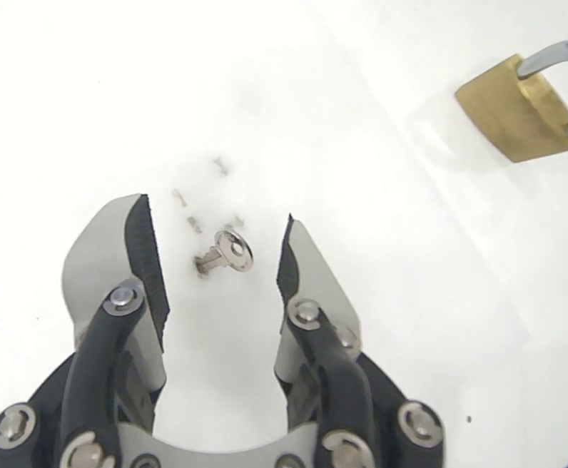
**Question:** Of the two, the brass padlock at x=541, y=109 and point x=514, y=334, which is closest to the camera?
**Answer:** the brass padlock at x=541, y=109

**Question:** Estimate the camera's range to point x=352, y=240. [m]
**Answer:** roughly 0.159m

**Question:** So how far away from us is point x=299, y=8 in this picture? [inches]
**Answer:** roughly 6.2in

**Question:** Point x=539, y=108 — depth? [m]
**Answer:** roughly 0.143m

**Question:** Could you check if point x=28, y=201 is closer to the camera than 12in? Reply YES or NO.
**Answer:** YES

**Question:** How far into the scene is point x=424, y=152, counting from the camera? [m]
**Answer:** roughly 0.165m

